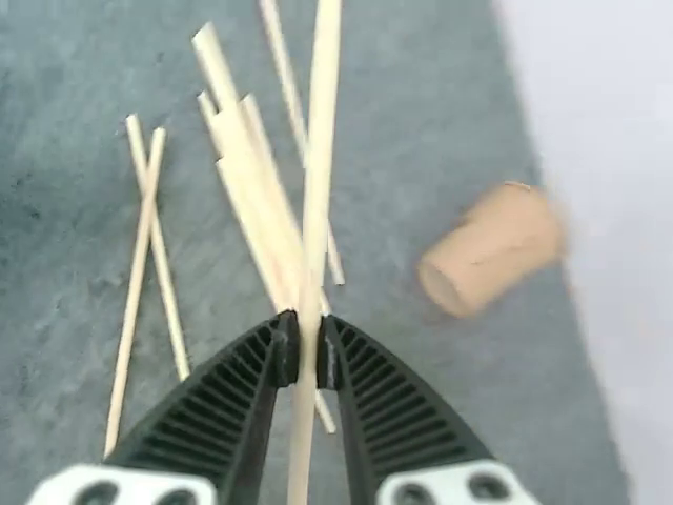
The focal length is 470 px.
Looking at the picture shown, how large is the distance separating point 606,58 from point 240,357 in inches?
13.86

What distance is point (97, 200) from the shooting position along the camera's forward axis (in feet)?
0.881

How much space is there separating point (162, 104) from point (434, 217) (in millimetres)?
206

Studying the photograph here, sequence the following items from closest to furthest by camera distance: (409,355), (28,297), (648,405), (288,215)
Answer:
(28,297) → (288,215) → (409,355) → (648,405)

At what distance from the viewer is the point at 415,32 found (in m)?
0.361

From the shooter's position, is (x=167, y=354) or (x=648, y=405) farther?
(x=648, y=405)

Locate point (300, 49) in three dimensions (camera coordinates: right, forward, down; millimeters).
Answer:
(-32, 321, -137)

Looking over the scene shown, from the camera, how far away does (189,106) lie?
290mm

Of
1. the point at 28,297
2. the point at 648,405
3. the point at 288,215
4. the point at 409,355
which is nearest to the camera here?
the point at 28,297

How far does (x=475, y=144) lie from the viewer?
38.5 cm

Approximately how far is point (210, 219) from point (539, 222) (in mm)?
218

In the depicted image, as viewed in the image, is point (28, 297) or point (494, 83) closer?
point (28, 297)

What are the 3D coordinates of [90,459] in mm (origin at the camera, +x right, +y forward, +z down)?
(-142, 264, 114)

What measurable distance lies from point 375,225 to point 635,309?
0.227 m

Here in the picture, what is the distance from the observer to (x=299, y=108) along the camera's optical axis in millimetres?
320

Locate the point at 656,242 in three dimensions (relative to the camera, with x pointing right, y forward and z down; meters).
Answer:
(0.230, 0.354, -0.008)

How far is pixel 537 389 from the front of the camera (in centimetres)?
40.8

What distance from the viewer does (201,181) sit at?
0.292 meters

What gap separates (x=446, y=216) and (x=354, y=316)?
0.109 m

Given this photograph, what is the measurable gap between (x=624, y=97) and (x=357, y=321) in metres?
0.248

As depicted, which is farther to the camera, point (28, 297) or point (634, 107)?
point (634, 107)

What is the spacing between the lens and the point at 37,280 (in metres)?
0.256

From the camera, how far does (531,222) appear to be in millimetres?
323
